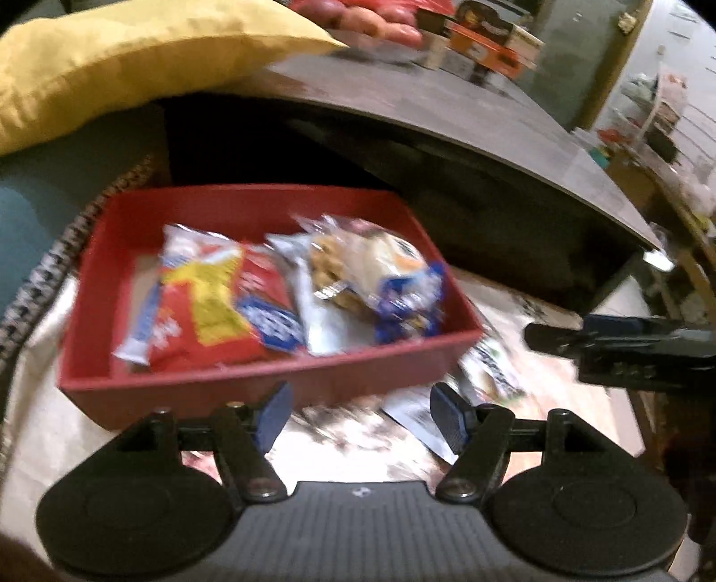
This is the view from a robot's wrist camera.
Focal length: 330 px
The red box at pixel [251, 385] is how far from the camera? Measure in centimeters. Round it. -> 18 centimeters.
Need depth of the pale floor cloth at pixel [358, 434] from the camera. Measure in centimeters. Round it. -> 23 centimeters.
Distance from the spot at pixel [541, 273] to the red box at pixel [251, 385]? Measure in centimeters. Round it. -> 36 centimeters.
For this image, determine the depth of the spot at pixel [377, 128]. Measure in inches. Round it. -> 10 inches.
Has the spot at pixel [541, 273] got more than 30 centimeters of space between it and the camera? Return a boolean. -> True
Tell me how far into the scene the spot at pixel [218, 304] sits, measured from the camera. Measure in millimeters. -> 183 millimeters.
